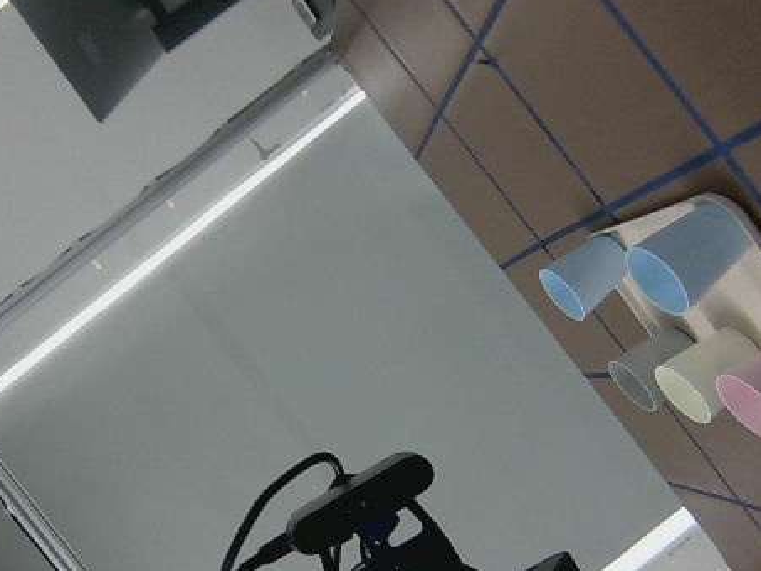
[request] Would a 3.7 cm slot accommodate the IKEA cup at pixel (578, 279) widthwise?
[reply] No.
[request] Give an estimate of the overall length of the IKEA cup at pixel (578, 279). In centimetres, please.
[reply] 9.9 cm.
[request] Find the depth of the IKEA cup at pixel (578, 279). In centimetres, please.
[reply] 90.6 cm.
